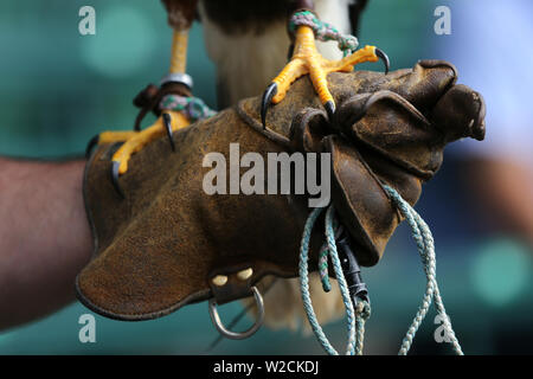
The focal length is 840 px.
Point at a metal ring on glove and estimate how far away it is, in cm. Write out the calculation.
Position in the image: (238, 333)
Opposite edges: (214, 325), (263, 312)
Size in pixels = √((263 - 214)² + (325 - 312)²) = 51 px
True size ≈ 2.9 cm
Distance = focal length · true size / size in pixels = 840 · 2.9 / 51 = 47.8 cm
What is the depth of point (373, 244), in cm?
43.3
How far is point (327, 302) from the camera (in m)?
0.713
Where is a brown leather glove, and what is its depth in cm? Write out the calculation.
Position in the image: (264, 227)
Opposite edges: (79, 274), (477, 96)
Size in pixels = √((477 - 79)² + (274 - 96)²) = 436 px
True size ≈ 24.7 cm
Distance = focal length · true size / size in pixels = 840 · 24.7 / 436 = 47.6 cm
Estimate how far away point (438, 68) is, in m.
0.437
